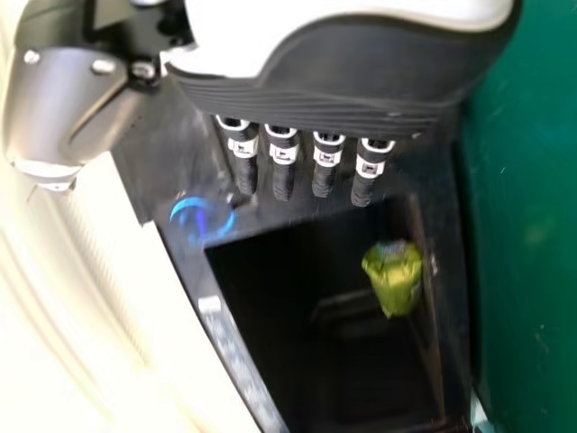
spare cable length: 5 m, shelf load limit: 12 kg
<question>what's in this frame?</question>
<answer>A black and white robot hand hangs over a dark open bin with a shiny yellow-green packet inside, next to a green surface on the right.</answer>
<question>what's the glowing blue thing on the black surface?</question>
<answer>It's a ring-shaped light.</answer>
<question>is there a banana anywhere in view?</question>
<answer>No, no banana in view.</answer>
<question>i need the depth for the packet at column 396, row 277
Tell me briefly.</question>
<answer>29.9 cm from the camera.</answer>
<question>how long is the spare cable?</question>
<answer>5 m</answer>
